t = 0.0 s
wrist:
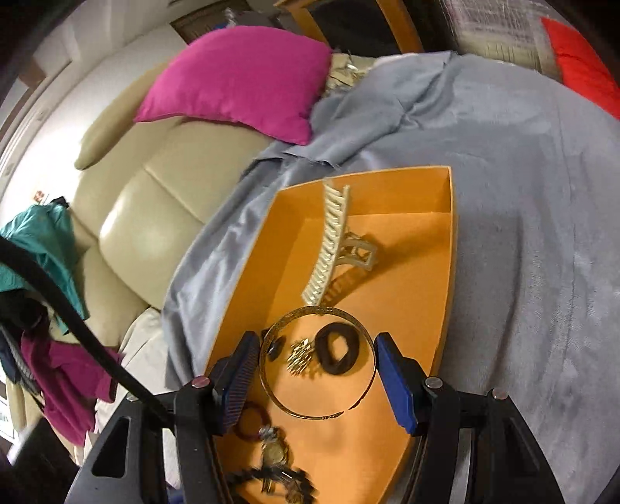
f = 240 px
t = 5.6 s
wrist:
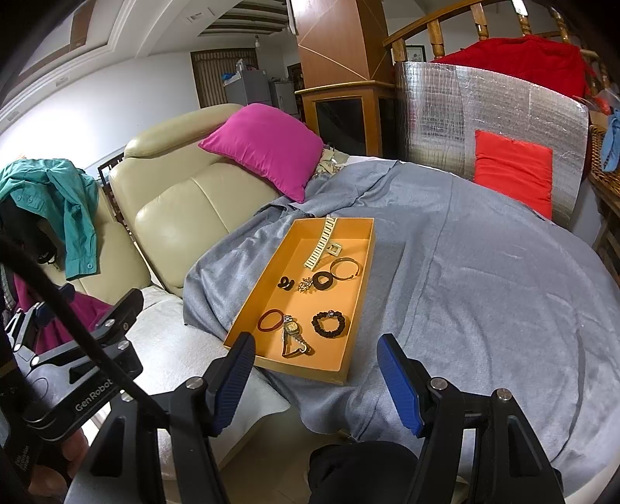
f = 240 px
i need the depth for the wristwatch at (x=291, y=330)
about 40.2 cm
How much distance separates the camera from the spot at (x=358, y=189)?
about 76.8 cm
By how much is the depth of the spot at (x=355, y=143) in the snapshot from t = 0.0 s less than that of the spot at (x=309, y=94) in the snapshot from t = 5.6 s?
60.9 cm
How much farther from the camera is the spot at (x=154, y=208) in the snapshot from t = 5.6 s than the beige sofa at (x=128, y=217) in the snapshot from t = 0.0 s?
19.2 cm
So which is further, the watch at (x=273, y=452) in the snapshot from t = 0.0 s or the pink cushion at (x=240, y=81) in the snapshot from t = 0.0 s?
the pink cushion
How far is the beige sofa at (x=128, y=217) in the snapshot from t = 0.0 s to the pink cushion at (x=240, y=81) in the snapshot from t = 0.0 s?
about 35.4 cm
